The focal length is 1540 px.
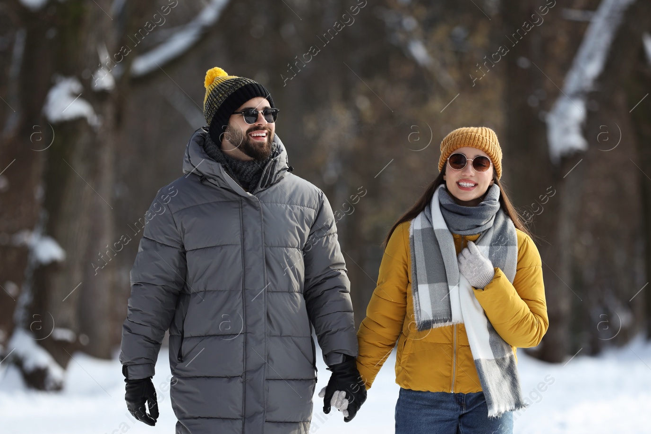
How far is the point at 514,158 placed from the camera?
19.6 meters

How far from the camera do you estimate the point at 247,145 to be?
20.5 ft

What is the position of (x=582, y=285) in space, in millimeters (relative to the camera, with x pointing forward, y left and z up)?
(38284, -6397, -1707)

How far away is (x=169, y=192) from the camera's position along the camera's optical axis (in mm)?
6222

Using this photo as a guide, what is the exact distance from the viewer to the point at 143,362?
596 cm

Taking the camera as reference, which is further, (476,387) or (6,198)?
(6,198)

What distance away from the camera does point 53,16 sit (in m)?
17.2

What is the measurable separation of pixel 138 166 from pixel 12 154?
14.1 meters

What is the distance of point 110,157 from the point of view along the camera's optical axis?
22.7 m

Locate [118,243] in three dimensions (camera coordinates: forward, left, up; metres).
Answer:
(28.77, 3.88, -0.50)

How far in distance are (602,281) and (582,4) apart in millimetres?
14372

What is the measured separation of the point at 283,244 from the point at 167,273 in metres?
0.47

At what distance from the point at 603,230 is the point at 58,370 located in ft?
70.2

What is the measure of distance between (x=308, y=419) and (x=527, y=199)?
13487 mm

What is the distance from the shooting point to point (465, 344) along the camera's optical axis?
5.82m

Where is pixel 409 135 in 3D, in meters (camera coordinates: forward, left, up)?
(31.47, -1.73, 1.67)

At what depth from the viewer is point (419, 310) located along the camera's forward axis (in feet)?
19.1

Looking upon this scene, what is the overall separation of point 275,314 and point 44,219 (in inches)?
461

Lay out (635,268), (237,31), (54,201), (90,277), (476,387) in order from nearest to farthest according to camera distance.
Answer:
(476,387) → (54,201) → (90,277) → (237,31) → (635,268)

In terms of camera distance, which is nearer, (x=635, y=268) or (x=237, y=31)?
(x=237, y=31)

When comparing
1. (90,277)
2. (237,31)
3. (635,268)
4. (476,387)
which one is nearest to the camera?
(476,387)

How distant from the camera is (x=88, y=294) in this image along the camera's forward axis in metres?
24.1

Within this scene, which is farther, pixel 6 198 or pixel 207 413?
pixel 6 198
